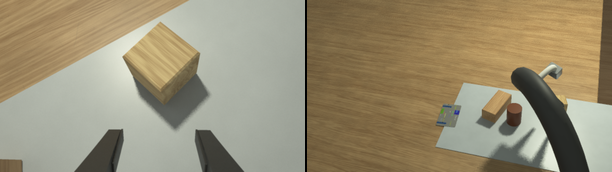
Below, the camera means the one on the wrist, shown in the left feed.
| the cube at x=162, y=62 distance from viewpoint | 6.0 inches |
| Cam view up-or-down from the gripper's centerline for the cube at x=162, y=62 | Up |
